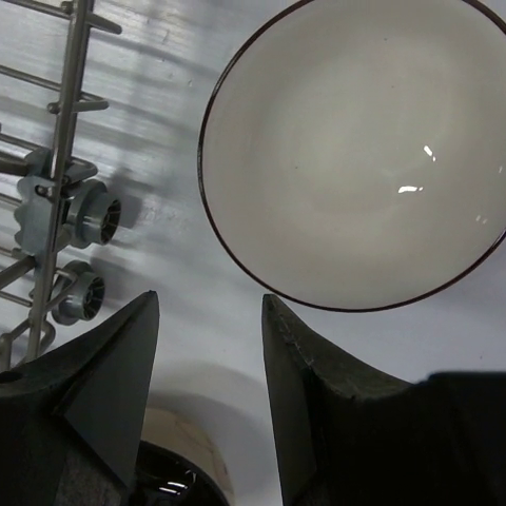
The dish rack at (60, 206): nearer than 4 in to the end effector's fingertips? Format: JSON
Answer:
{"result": true}
